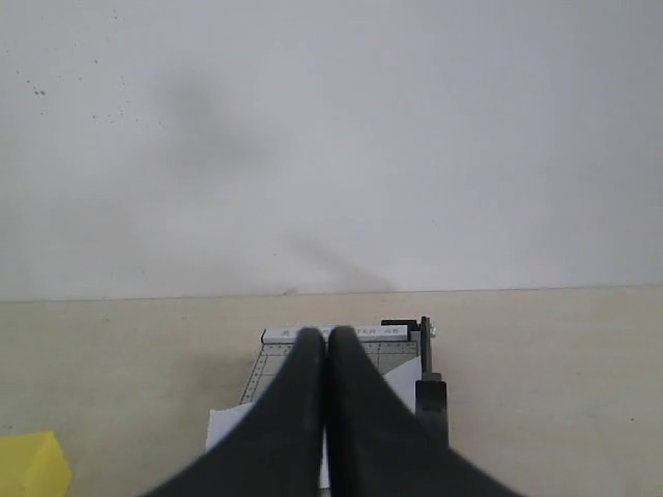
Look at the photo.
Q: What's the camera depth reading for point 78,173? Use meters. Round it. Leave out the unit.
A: 0.72
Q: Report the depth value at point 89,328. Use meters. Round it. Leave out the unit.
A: 0.74
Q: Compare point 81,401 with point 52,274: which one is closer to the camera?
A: point 81,401
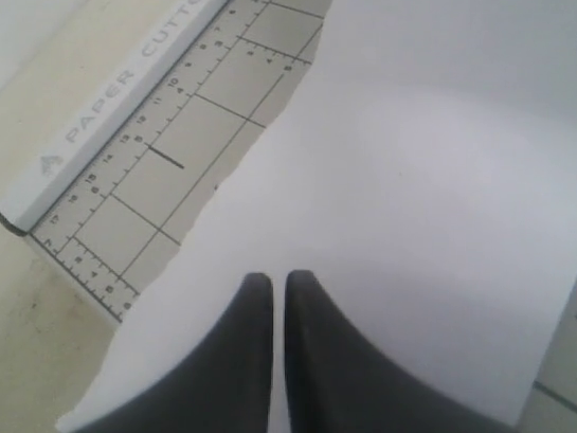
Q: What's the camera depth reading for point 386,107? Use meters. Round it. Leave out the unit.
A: 0.15
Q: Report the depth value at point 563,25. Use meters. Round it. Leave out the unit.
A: 0.14
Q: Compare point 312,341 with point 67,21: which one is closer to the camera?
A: point 312,341
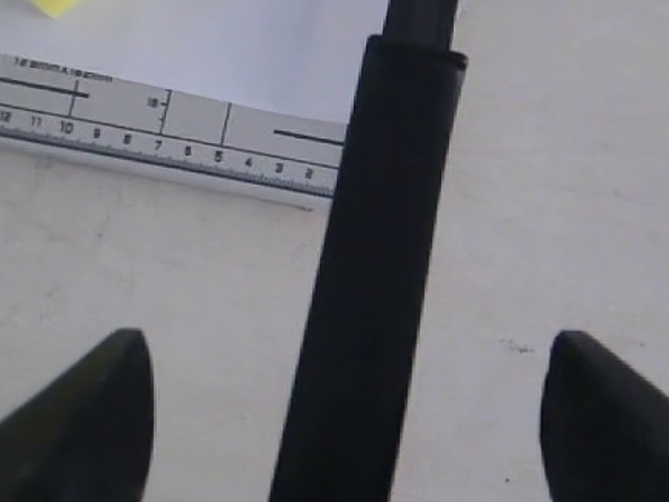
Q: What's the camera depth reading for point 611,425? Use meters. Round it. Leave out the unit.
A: 0.10
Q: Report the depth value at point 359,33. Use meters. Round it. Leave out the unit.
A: 0.24
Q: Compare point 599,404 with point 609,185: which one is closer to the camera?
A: point 599,404
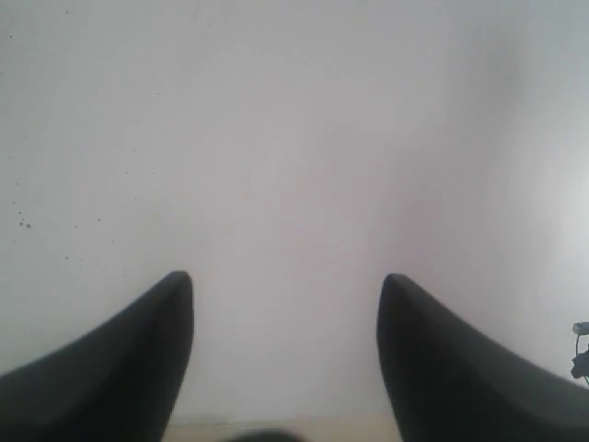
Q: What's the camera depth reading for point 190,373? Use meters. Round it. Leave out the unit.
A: 0.83
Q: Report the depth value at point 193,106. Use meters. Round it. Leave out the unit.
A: 0.73
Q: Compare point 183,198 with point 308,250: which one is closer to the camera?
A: point 183,198
